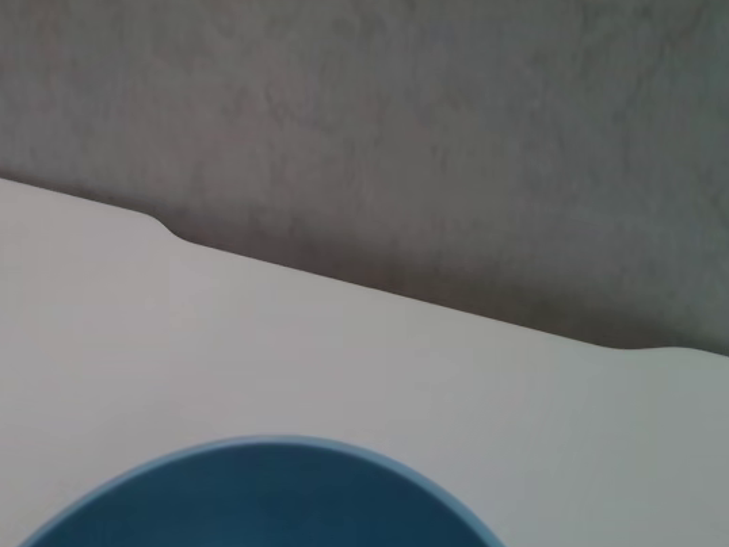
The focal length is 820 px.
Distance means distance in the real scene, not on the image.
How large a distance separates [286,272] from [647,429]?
0.852 ft

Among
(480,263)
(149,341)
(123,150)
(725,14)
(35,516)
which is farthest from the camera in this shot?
(123,150)

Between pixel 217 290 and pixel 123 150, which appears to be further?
pixel 123 150

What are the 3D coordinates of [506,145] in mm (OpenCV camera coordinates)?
(89, -80, 517)

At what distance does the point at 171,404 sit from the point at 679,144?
0.324m

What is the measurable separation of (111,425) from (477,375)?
0.212 metres

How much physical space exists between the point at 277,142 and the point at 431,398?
8.71 inches

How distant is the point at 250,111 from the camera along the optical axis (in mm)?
578

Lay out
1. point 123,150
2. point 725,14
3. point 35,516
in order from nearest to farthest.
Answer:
point 35,516 → point 725,14 → point 123,150

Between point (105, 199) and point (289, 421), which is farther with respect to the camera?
point (105, 199)

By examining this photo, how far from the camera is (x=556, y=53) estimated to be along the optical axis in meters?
0.481

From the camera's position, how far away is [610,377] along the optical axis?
501 mm

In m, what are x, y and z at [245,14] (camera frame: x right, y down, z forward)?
(-0.078, -0.171, 0.546)

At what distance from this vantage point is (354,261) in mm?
604

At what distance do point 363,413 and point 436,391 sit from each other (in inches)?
1.90

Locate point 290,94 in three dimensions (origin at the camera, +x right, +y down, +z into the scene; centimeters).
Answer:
(-5.0, -12.2, 55.9)

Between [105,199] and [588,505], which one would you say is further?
[105,199]

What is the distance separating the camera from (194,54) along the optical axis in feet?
1.886

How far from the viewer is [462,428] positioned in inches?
17.88

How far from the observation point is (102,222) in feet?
2.066

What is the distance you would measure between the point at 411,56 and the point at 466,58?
0.036 meters

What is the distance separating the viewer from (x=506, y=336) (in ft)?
1.739

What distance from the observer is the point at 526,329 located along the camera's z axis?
541 millimetres
